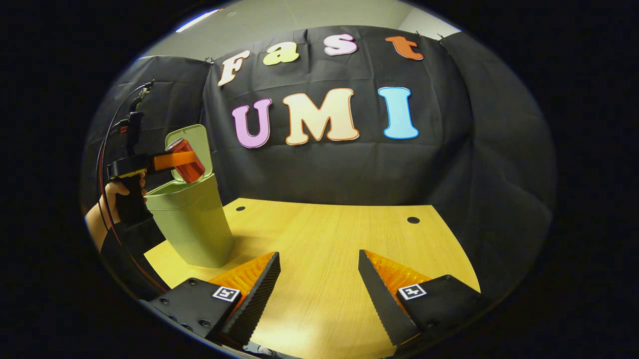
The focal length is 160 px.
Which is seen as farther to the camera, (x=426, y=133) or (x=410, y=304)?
(x=426, y=133)

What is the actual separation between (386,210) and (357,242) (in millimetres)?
273

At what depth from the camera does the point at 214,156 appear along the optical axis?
960 mm

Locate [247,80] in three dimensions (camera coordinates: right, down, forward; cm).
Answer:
(-41.7, -80.1, 70.3)

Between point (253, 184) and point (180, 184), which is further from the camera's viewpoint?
point (253, 184)

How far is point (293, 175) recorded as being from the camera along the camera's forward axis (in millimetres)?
821

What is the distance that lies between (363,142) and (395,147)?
0.140m

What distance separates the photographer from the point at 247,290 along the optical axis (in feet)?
0.260

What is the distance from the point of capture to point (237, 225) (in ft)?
2.090

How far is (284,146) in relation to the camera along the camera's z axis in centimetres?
78.3

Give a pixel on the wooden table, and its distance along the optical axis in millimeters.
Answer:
(329, 239), 519 millimeters

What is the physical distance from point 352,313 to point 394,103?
82.4 centimetres

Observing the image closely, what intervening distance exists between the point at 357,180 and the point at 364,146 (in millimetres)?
179

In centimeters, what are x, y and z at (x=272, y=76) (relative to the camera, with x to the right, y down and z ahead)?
(-24.2, -75.3, 66.1)

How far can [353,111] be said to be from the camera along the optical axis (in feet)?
2.044

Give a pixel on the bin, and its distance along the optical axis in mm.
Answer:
(192, 224), 309 mm

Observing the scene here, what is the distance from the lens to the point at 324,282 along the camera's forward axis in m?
0.341

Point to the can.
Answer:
(192, 172)

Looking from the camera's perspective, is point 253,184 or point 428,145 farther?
point 253,184

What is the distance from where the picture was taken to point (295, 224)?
0.631 metres
